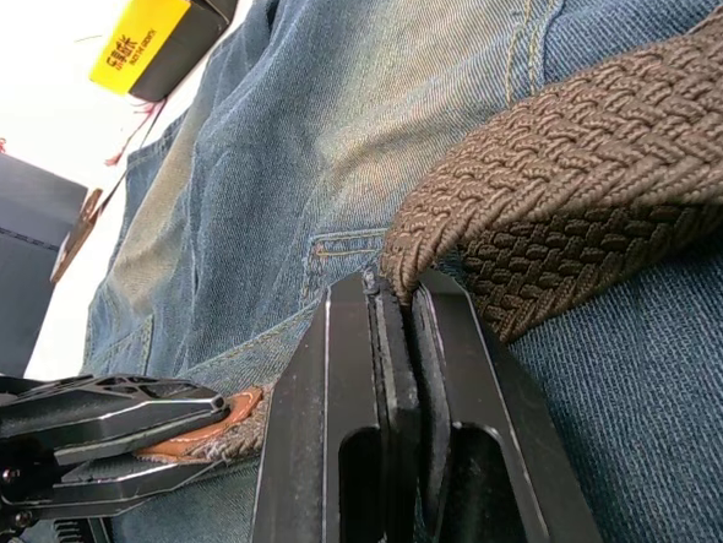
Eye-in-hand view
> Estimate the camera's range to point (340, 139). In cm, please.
Close to 16.5 cm.
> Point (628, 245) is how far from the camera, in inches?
Estimated at 3.1 in.
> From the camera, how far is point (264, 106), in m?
It's 0.194 m away.
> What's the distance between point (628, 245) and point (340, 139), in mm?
~108 mm
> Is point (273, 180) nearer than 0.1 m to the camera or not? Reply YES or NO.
NO
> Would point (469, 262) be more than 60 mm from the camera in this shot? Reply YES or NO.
YES
